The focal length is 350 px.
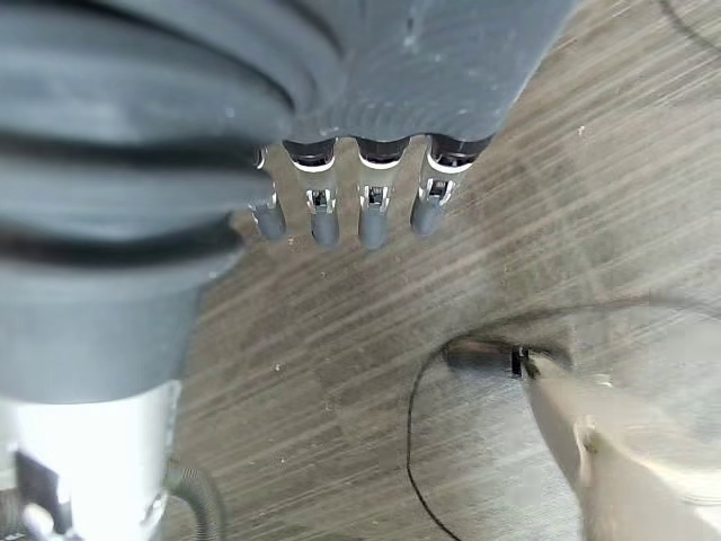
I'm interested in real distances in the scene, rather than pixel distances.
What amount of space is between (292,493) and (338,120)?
74.7 centimetres

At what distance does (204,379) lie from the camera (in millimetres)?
734

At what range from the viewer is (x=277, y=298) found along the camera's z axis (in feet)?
2.28

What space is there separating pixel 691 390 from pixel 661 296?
0.477ft

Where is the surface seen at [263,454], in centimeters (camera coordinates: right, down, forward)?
(-15.9, 32.9, 70.0)

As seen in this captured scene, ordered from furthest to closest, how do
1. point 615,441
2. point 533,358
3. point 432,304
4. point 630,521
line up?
point 432,304, point 533,358, point 615,441, point 630,521

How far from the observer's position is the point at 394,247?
0.64 meters

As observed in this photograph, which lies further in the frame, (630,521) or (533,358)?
(533,358)

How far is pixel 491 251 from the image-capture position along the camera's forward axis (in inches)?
23.67

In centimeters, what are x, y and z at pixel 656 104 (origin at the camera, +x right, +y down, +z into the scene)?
(48.1, -28.2, 54.4)

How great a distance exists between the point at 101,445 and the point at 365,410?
0.61 metres

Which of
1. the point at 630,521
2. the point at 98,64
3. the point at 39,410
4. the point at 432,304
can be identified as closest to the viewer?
the point at 98,64

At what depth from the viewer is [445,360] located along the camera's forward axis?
61.7cm

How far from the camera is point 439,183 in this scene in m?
0.14

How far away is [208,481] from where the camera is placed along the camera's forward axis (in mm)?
729

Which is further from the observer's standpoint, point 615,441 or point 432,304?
point 432,304

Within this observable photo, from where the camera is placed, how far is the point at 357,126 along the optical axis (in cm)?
8.7

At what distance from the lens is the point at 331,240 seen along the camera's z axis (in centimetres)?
21.3

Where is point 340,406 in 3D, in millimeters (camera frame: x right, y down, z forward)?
(-6, 222, 662)

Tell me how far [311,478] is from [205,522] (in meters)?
0.26

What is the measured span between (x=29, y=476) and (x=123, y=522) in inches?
0.99

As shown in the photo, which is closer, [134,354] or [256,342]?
[134,354]

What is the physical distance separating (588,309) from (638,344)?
0.09m
